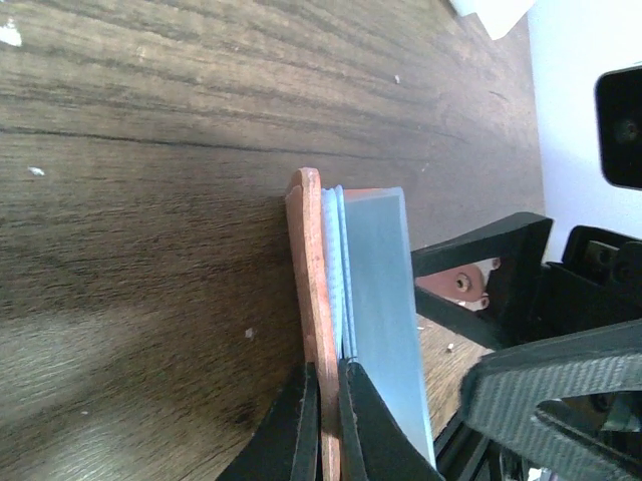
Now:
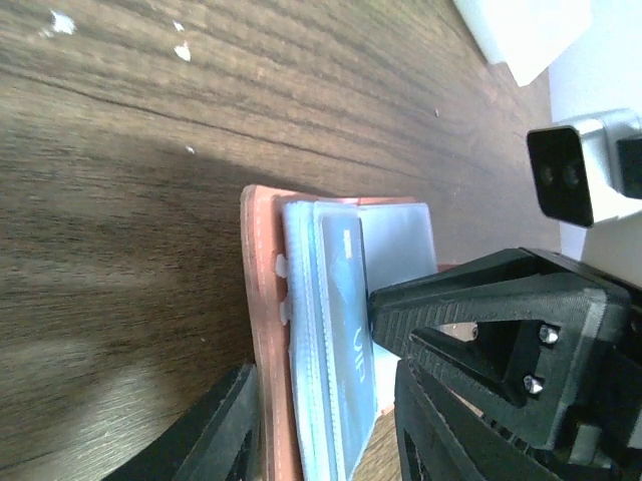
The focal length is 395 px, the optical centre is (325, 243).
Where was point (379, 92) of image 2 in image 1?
[320, 62]
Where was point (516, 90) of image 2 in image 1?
[491, 43]
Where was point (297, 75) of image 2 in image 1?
[201, 51]
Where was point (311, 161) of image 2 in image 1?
[229, 160]
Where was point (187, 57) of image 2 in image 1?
[15, 41]
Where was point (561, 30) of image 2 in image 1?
out of view
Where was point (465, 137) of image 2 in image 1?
[434, 104]
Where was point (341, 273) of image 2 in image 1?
moved
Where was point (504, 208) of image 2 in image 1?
[481, 177]
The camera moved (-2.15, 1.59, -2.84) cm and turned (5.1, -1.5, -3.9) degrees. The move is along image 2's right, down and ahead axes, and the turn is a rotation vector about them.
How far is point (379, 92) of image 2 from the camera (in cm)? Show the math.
In image 1: (320, 62)
Lens distortion: small
Without the rotation = (320, 62) rotated by (-5.1, 1.5, 3.9) degrees = (341, 103)
Shift in x = 341 - 379 = -38 px
Pixels from centre = 341 - 325 = 16 px
Depth = (focal length * move right - pixels from centre * move ahead) / shift = (395 * (-2.15) - 16 * (-2.84)) / (-38) = (-849.25 - (-45.44)) / (-38) = -803.81 / (-38) = 21.2 cm
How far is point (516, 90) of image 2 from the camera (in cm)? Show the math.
In image 1: (491, 43)
Lens distortion: small
Without the rotation = (491, 43) rotated by (-5.1, 1.5, 3.9) degrees = (508, 95)
Shift in x = 508 - 516 = -8 px, too small to triangulate
Estimated depth: about 44.5 cm
